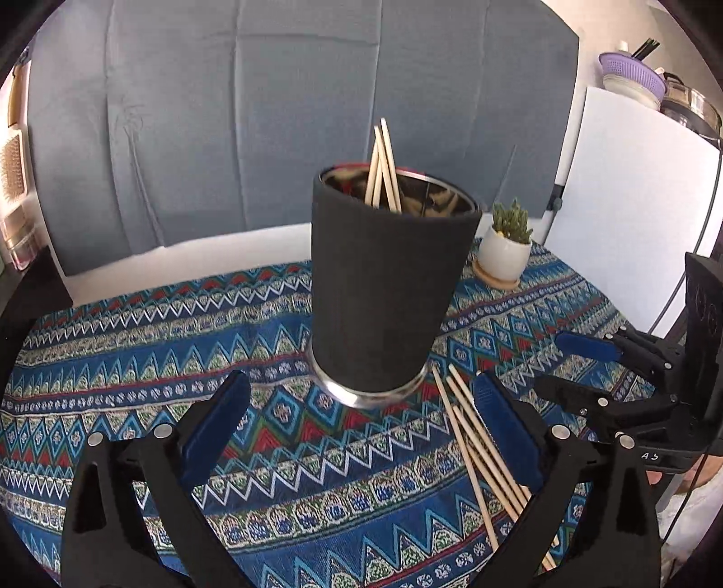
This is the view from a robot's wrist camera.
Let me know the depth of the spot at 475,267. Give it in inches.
15.6 in
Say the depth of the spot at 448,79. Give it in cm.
35.4 cm
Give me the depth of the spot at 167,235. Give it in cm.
35.5 cm
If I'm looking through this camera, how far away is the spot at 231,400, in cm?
9.1 cm
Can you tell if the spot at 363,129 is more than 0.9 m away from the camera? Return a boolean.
False
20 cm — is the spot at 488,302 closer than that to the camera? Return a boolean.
False
